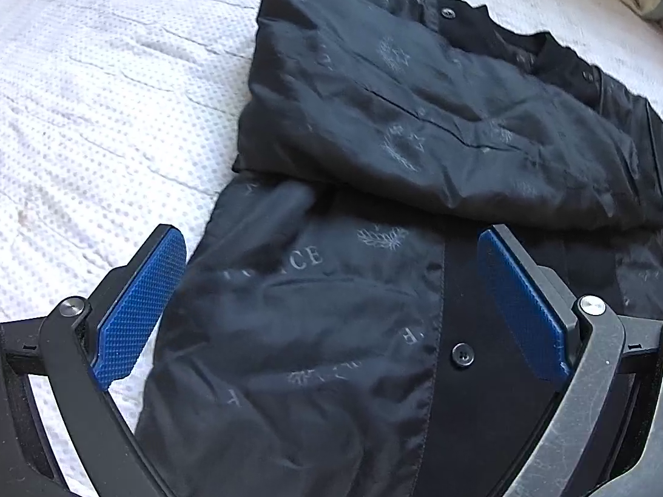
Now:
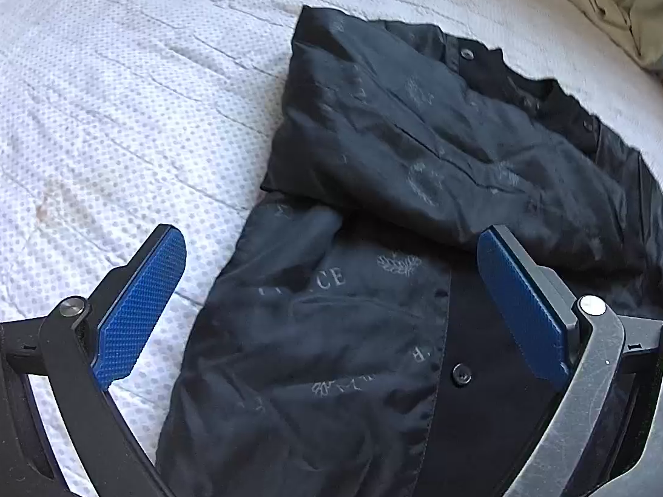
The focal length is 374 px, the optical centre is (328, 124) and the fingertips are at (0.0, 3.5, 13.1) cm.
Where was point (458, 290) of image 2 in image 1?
[453, 262]
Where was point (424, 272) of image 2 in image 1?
[413, 245]
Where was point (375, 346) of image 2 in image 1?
[358, 328]
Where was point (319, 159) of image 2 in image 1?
[283, 132]
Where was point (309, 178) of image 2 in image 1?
[275, 152]
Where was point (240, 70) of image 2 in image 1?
[212, 56]
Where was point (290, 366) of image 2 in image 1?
[263, 354]
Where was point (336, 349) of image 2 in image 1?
[315, 334]
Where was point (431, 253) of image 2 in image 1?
[420, 224]
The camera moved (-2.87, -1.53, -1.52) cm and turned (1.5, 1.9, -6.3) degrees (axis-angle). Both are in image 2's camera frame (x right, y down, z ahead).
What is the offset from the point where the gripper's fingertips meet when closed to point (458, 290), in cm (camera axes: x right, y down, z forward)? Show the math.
Match in image 1: (453, 262)
Lens distortion: too large to triangulate
Depth ≈ 22.8 cm
Right of the camera ≈ 8.9 cm
Down from the camera ≈ 11.4 cm
Offset = (right, down, depth) - fingertips = (8.9, 11.4, 22.8) - (0.0, 3.5, 13.1) = (8.9, 7.9, 9.7) cm
Between the fingers? no
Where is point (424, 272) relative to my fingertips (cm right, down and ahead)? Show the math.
Match in image 1: (413, 245)
Lens distortion: too large to triangulate
Depth ≈ 22.8 cm
Right of the camera ≈ 6.3 cm
Down from the camera ≈ 9.8 cm
Offset = (right, down, depth) - fingertips = (6.3, 9.8, 22.8) - (0.0, 3.5, 13.1) = (6.3, 6.3, 9.7) cm
Between the fingers? no
